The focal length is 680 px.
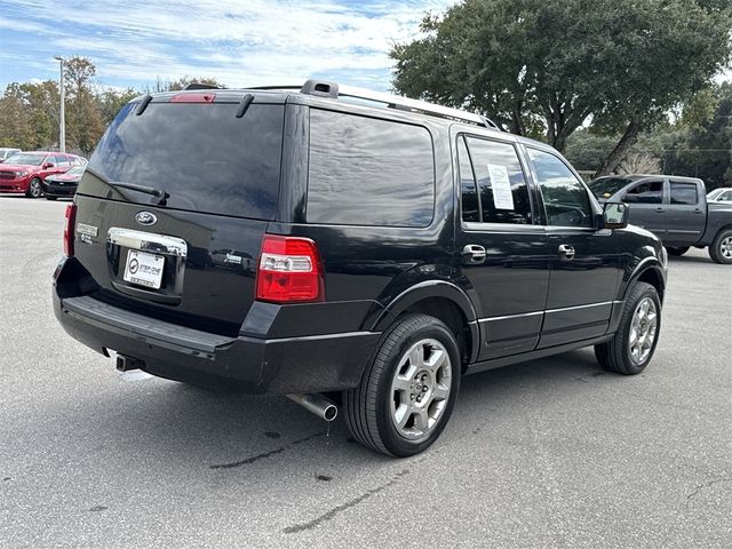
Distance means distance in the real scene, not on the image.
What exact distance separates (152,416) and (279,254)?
67.0 inches

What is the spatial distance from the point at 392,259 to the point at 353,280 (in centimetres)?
29

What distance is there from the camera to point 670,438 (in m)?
4.21

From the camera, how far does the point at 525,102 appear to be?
83.8 feet

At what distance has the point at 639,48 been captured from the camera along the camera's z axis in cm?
2070

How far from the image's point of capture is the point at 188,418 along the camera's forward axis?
13.5ft

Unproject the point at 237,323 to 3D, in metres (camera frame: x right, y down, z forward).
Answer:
(-0.60, 0.23, 3.14)

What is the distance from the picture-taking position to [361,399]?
137 inches

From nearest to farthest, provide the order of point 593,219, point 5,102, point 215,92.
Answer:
point 215,92
point 593,219
point 5,102

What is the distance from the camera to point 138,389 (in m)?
4.56

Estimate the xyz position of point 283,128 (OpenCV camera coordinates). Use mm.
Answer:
(-387, -680, 3154)

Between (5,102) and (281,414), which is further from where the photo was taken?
(5,102)

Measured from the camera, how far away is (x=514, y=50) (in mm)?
22266

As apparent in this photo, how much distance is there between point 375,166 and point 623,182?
1252cm

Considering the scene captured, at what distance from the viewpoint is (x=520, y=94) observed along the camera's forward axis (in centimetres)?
2406

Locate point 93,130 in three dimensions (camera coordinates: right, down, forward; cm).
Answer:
(-1976, -1040, 4897)

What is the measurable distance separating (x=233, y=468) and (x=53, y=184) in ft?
70.0

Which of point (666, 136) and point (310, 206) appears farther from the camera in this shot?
point (666, 136)

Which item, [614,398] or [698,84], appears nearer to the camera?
[614,398]

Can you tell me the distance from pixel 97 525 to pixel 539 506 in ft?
6.56

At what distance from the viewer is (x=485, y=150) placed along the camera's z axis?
4.26m

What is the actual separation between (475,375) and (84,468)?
302 cm

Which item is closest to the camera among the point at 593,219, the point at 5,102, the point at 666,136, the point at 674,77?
the point at 593,219
